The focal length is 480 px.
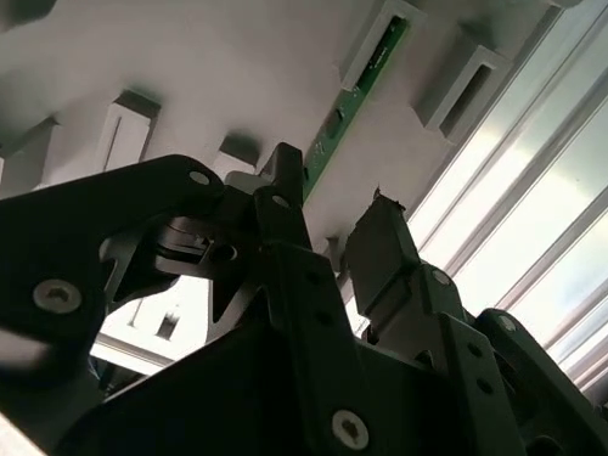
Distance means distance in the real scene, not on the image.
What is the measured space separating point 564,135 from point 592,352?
5.61 inches

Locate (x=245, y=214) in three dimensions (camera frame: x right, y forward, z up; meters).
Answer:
(-0.015, 0.119, 0.003)

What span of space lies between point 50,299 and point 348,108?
0.457 feet

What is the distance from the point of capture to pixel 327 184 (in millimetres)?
221

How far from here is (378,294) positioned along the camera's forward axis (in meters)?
0.134

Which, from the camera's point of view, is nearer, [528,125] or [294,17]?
[294,17]

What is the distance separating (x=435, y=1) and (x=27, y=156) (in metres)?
0.175

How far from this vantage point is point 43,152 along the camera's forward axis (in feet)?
0.693

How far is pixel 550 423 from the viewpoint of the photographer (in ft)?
0.321

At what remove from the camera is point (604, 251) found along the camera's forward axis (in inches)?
9.55

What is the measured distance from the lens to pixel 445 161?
22.0 cm

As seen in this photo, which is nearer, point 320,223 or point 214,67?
point 214,67

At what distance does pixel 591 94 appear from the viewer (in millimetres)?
201

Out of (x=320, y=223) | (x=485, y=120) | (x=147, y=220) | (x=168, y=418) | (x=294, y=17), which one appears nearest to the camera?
(x=168, y=418)

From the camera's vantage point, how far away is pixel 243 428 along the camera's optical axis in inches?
2.67

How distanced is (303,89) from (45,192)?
0.130 metres

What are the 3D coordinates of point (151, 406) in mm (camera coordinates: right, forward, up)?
(-20, 64, -24)

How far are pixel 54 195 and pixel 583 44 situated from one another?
0.657 feet

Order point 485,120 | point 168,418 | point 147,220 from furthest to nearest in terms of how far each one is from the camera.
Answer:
1. point 485,120
2. point 147,220
3. point 168,418

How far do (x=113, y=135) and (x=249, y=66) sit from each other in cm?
6.5

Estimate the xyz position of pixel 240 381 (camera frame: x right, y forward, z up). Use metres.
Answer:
(-0.010, 0.074, -0.023)

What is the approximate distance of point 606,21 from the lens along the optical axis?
0.609ft

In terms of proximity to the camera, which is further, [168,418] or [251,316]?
[251,316]
